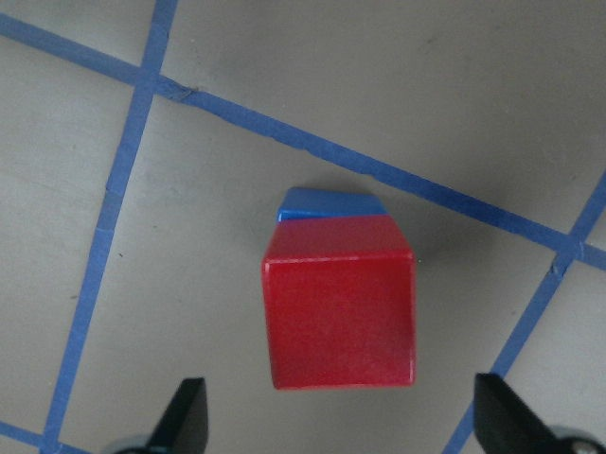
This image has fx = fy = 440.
Need the closer of the blue block at column 304, row 203 and the red block at column 337, row 274 to the camera.
Answer:
red block
How much is the width of the red block at column 337, row 274? Measure in m.
Answer:
0.048
